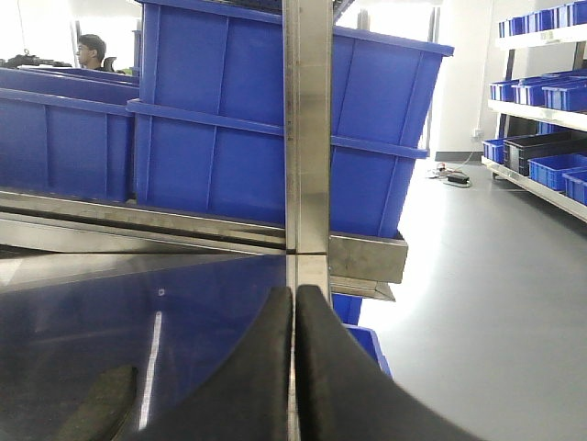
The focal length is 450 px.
Would you say the spot at (534, 406) sits under 400 centimeters away from the camera? Return a boolean.
=> true
closer one? the spot at (307, 303) / the spot at (456, 301)
=> the spot at (307, 303)
Find the distance between the spot at (349, 209) and the camera. Report lengths in centimeters.
=> 74.3 centimeters
